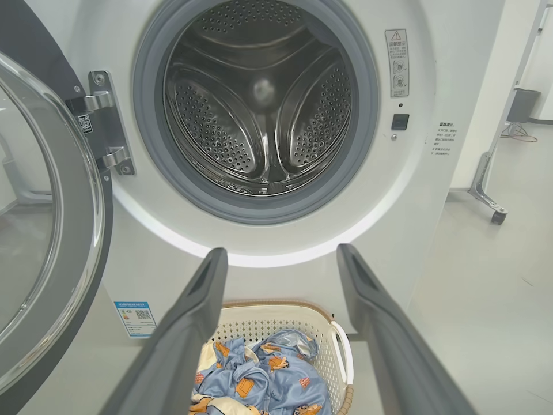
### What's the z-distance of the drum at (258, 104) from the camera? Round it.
Roughly 25in

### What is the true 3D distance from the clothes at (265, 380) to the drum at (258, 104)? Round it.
Roughly 21in

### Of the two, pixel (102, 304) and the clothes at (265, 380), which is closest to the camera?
The clothes at (265, 380)

